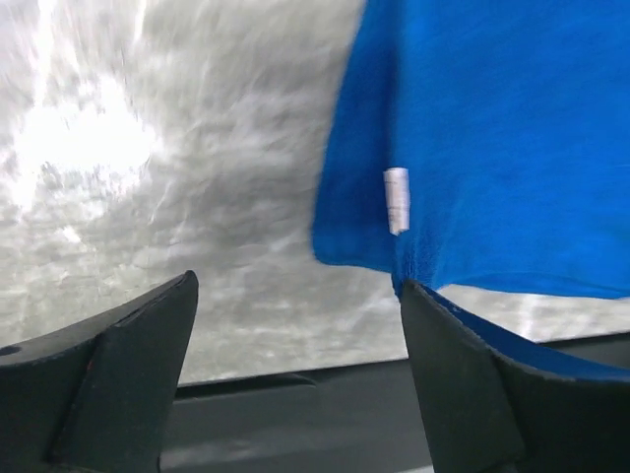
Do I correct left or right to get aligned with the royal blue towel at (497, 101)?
Easy: right.

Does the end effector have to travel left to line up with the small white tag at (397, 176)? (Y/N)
N

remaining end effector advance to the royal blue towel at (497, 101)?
The royal blue towel at (497, 101) is 9.1 cm ahead.

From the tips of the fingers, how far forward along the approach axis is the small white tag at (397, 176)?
It's 6.5 cm.

